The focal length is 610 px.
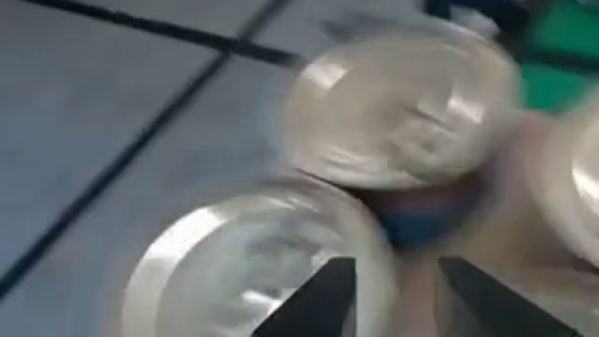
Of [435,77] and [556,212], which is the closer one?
[556,212]

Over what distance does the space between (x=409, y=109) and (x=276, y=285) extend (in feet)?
0.25

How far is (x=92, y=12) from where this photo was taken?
2644mm

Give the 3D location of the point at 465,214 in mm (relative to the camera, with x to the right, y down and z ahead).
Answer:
(57, 16, 204)

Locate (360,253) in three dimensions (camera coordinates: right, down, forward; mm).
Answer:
(18, 25, 178)

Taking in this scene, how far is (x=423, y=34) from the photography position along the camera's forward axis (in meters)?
0.23

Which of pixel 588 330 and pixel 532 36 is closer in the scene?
pixel 588 330

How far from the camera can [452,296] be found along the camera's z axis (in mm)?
87

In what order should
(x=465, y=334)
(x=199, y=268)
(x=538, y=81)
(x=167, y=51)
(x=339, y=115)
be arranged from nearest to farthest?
1. (x=465, y=334)
2. (x=199, y=268)
3. (x=339, y=115)
4. (x=538, y=81)
5. (x=167, y=51)

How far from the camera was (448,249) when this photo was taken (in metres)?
0.21

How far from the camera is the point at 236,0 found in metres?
2.40

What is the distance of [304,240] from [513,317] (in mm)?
114

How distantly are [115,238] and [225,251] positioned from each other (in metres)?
1.58

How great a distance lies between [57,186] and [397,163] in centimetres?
189.2

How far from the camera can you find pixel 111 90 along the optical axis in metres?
2.19

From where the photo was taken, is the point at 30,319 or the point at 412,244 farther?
the point at 30,319

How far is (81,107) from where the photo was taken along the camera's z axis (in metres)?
2.17

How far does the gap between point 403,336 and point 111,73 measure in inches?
88.50

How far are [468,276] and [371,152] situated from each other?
11.0 centimetres

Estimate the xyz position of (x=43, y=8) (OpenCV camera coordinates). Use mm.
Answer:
(-1120, -706, 2773)

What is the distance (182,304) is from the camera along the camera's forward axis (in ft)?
0.61

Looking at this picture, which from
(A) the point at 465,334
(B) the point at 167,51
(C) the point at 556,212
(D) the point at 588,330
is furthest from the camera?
(B) the point at 167,51

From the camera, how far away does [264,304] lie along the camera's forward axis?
177 mm
